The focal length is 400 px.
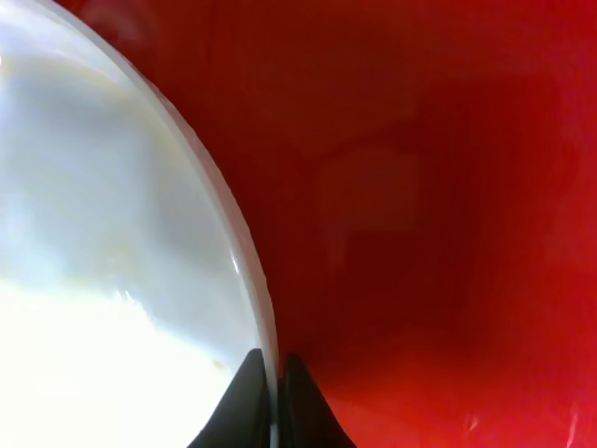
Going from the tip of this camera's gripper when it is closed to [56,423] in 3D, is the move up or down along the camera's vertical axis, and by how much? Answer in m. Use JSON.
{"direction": "down", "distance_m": 0.036}

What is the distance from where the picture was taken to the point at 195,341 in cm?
10.9

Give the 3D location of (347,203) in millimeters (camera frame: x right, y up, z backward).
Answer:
(11, 5, -92)

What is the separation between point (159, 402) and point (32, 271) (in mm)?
60

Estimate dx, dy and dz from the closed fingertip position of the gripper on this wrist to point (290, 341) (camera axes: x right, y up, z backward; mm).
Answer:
(4, 4, -9)

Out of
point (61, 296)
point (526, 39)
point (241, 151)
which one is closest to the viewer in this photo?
point (526, 39)

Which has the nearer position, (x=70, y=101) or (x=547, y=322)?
(x=547, y=322)

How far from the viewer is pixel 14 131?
0.389 feet

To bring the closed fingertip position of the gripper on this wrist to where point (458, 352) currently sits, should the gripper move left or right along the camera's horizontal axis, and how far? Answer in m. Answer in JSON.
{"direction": "right", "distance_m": 0.041}

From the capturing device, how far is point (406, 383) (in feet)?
0.314

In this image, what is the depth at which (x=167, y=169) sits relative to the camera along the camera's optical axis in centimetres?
10.2

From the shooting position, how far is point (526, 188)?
0.263 ft

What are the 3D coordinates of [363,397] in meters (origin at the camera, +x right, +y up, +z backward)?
(0.016, -0.043, -0.100)

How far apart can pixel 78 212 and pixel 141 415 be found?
0.065 meters

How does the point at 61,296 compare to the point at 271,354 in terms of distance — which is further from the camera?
the point at 61,296

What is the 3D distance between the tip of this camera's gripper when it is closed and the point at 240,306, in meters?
0.018

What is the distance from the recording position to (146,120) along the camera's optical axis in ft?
0.334

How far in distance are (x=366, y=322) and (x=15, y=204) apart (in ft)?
0.377

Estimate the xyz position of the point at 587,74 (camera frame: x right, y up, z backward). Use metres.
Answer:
(0.051, 0.026, -0.074)

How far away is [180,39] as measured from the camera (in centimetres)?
9.8

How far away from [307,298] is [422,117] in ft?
0.161

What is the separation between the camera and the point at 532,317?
84 millimetres

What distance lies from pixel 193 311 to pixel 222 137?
4.7 centimetres

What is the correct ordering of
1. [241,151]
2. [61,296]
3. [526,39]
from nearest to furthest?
[526,39], [241,151], [61,296]

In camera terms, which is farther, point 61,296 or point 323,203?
point 61,296

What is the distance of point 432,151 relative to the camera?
8.4cm
